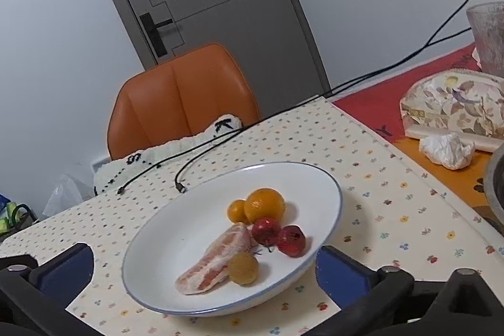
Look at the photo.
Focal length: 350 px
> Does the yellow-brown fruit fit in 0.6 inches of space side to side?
No
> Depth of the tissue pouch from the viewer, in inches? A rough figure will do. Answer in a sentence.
It's 11 inches away.
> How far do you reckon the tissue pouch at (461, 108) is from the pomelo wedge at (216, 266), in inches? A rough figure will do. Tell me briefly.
Around 11 inches, point to point.
